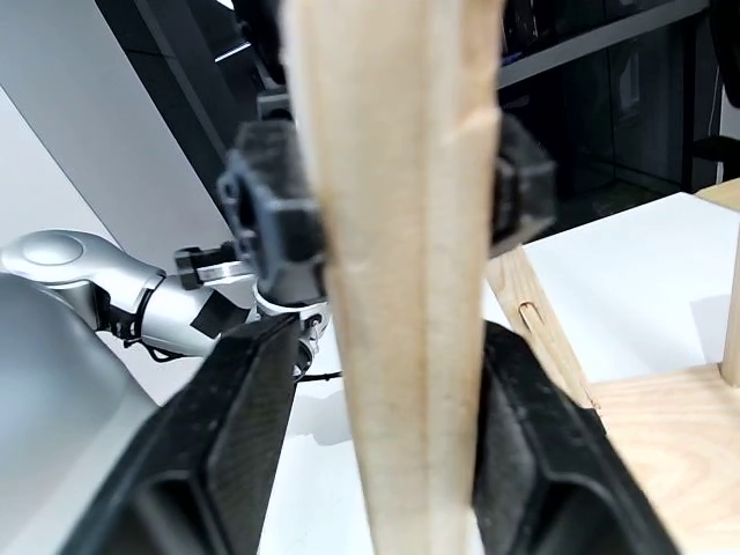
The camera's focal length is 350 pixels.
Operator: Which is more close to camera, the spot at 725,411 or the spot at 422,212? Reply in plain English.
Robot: The spot at 422,212 is in front.
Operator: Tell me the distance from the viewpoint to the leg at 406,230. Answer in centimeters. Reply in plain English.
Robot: 5.6 centimetres.
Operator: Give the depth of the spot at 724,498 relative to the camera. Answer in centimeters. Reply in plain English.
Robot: 23.1 centimetres or so.
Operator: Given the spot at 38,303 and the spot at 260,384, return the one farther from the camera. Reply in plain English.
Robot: The spot at 38,303 is farther.
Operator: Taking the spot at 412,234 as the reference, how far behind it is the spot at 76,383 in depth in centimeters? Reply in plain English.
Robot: 20.9 centimetres behind.
